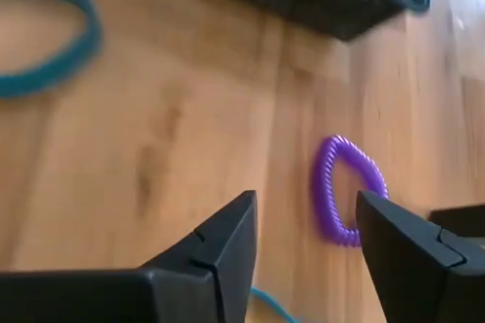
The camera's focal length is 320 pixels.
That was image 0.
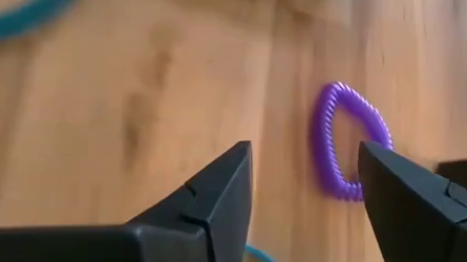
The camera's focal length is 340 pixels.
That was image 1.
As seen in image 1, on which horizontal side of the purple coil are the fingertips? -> left
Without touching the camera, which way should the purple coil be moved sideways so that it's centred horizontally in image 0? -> left
